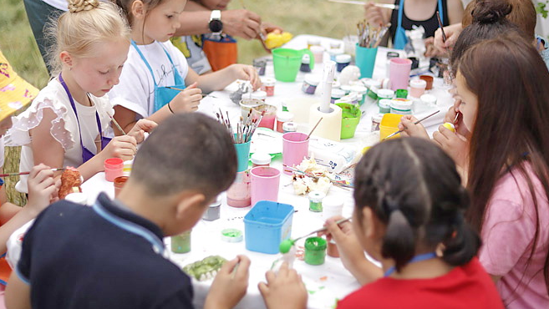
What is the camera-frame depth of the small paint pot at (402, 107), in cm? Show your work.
Opposite edges: (390, 106), (412, 106)
Real size parallel to the image plane ~ 10.0 cm
Size in pixels = 412 - 390 = 22 px
Focal length ~ 610 px
Depth = focal length * real size / size in pixels = 610 * 10.0 / 22 = 277.3 cm
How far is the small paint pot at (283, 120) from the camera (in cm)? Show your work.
Opposite edges: (282, 111), (282, 132)
Real size parallel to the image plane ~ 9.2 cm
Size in pixels = 132 - 111 = 21 px
Depth = focal length * real size / size in pixels = 610 * 9.2 / 21 = 267.2 cm
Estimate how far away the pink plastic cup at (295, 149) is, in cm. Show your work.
Opposite edges: (291, 132), (290, 172)
Real size parallel to the image plane ~ 14.9 cm
Size in pixels = sqrt((291 - 290)**2 + (172 - 132)**2) = 40 px
Depth = focal length * real size / size in pixels = 610 * 14.9 / 40 = 227.2 cm
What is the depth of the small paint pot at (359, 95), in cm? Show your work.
Opposite edges: (360, 84), (359, 105)
Real size parallel to the image plane ~ 10.0 cm
Size in pixels = sqrt((360 - 359)**2 + (105 - 84)**2) = 21 px
Depth = focal length * real size / size in pixels = 610 * 10.0 / 21 = 290.5 cm
